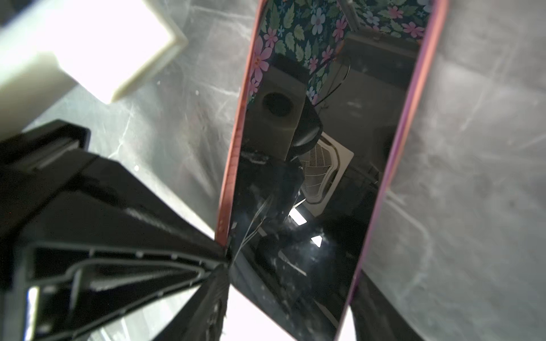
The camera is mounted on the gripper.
How much further along its pointing direction must the tool tip go to reach the level of the pink phone case at 233,165? Answer in cm.
3.4 centimetres
up/down in my cam frame to face the pink phone case at 233,165
up
How much lateral travel brings the tool tip in line with the pink phone case at 233,165? Answer in cm.
left 2.7 centimetres
